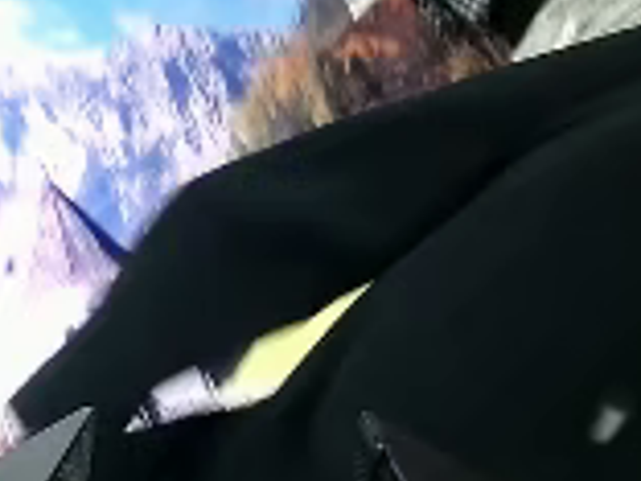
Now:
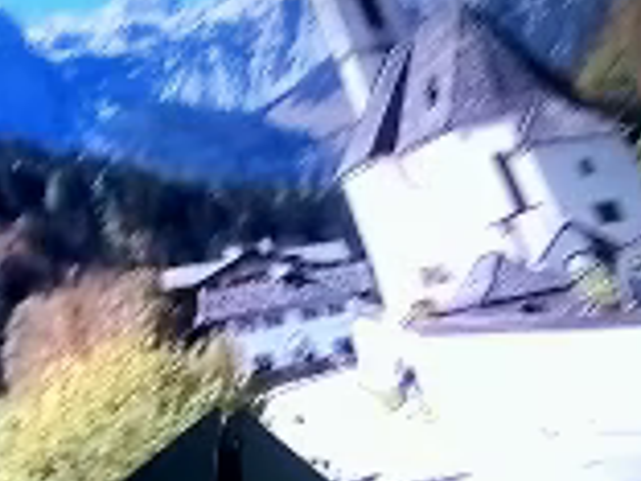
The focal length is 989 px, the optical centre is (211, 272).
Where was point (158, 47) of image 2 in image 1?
out of view
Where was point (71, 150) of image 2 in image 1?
out of view
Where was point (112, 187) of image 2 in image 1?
out of view
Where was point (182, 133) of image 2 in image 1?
out of view
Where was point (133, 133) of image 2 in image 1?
out of view
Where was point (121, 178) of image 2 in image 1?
out of view
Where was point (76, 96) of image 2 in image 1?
out of view
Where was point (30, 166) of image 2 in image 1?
out of view
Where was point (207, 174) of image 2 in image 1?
out of view
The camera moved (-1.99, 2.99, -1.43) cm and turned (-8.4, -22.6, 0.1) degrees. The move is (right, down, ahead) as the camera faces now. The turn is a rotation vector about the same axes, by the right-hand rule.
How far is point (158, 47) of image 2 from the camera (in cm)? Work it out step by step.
In image 1: out of view, so can't triangulate
Estimated depth ~ 55.5 cm
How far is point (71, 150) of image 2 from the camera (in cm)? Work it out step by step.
In image 1: out of view, so can't triangulate
Estimated depth ~ 53.3 cm
